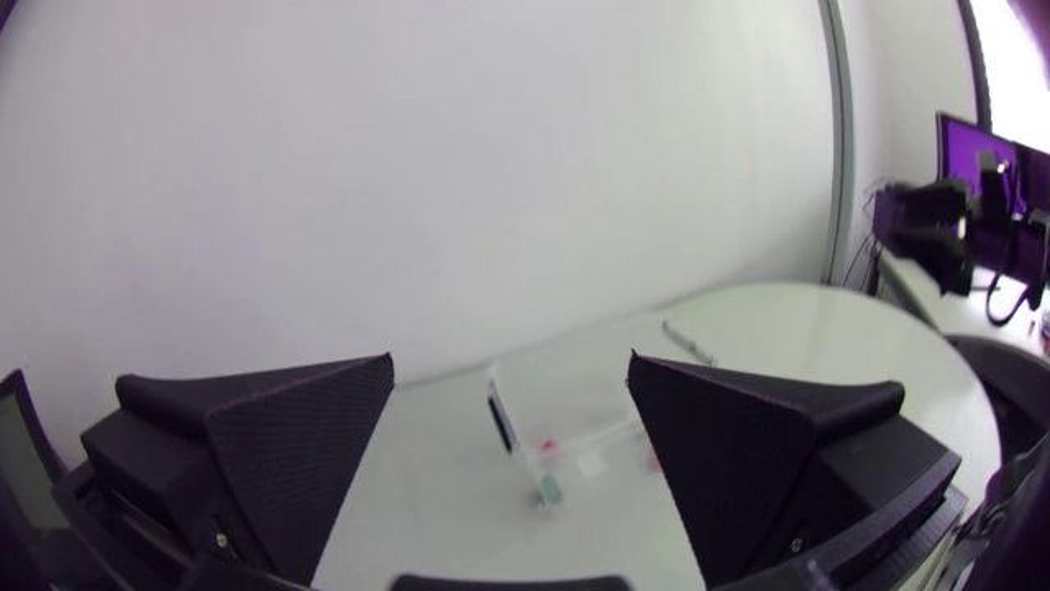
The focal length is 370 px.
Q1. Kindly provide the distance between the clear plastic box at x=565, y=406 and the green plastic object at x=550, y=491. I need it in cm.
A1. Roughly 19.9 cm

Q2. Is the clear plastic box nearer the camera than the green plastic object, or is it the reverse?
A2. The green plastic object

